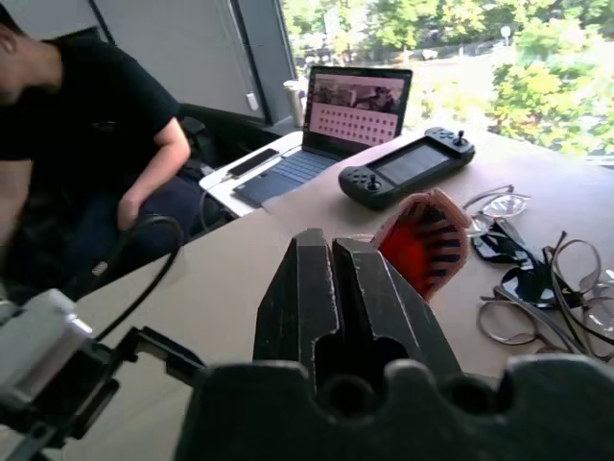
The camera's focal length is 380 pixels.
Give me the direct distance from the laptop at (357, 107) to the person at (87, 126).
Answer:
76 centimetres
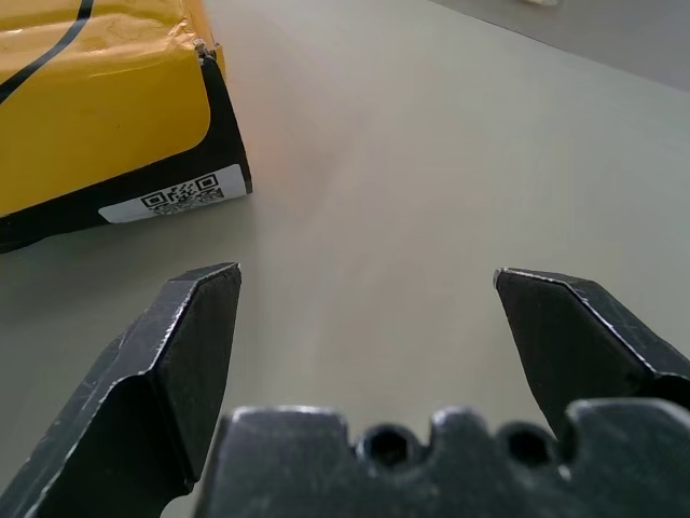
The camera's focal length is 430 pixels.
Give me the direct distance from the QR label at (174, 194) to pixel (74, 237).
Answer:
4 centimetres
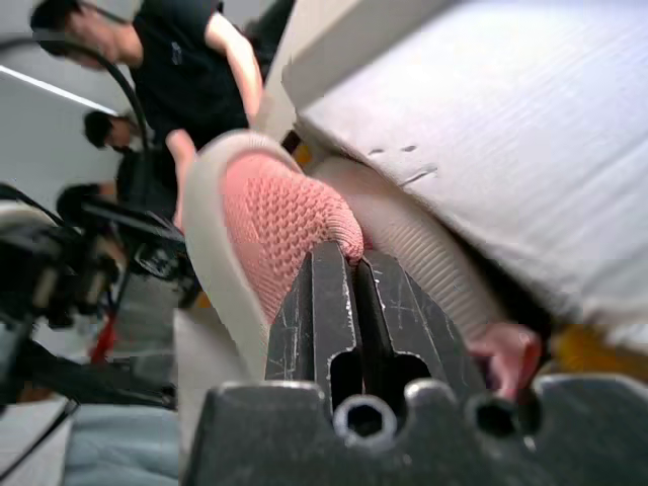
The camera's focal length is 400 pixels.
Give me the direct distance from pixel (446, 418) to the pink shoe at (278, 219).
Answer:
7 centimetres
